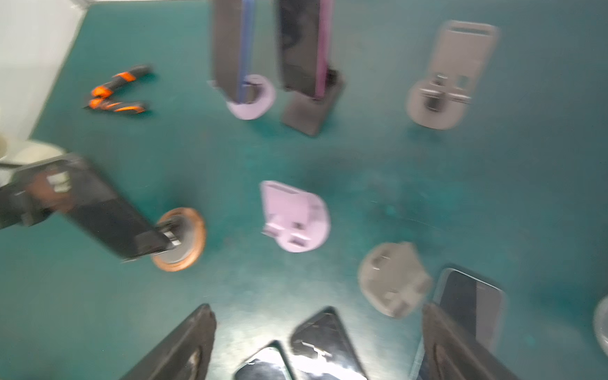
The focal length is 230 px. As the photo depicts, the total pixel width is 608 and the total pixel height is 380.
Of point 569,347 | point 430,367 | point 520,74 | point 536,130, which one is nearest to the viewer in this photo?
point 430,367

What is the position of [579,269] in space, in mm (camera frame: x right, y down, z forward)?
(335, 91, 269)

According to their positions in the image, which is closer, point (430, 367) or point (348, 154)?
point (430, 367)

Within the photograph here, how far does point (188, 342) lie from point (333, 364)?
0.937 ft

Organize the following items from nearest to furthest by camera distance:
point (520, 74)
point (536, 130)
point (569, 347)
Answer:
point (569, 347) < point (536, 130) < point (520, 74)

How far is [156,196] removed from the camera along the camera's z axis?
0.427 meters

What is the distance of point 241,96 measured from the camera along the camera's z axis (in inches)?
13.95

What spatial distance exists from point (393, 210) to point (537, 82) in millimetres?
284

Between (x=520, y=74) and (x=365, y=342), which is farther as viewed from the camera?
(x=520, y=74)

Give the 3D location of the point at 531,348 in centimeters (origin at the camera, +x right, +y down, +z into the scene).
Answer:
(26.5, 17.4, 26.5)

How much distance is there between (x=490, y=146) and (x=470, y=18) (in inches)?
8.71

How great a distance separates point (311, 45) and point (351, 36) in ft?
0.560

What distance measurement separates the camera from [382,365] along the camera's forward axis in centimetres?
29.6

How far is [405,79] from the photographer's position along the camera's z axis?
0.378 meters

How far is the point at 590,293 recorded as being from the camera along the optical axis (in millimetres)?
262

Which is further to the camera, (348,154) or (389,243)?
(348,154)

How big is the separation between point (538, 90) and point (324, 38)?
32.8 cm

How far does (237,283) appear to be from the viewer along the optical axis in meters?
0.361

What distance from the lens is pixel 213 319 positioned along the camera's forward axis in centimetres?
10.3

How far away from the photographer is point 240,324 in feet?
1.136

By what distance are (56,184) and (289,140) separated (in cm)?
28.1

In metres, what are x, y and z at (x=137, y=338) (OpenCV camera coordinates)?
(-0.251, 0.209, 0.376)

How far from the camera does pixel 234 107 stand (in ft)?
1.432
